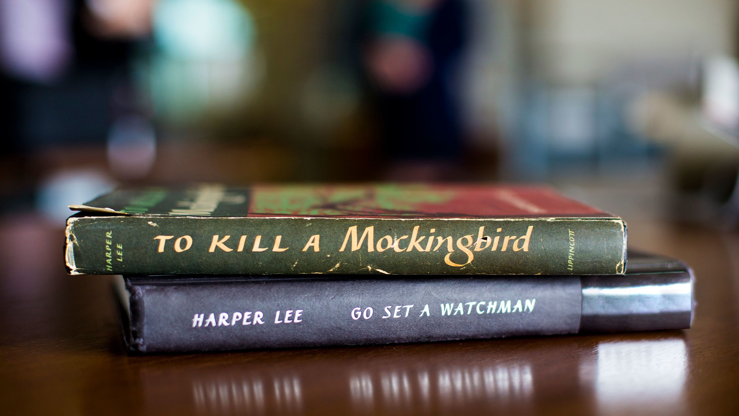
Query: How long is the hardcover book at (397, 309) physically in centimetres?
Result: About 21.6cm
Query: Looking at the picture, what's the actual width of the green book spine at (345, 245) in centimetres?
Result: About 2.0cm
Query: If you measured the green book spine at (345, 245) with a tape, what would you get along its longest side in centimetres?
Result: About 20.5cm
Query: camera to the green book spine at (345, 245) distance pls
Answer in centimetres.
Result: About 27.4cm
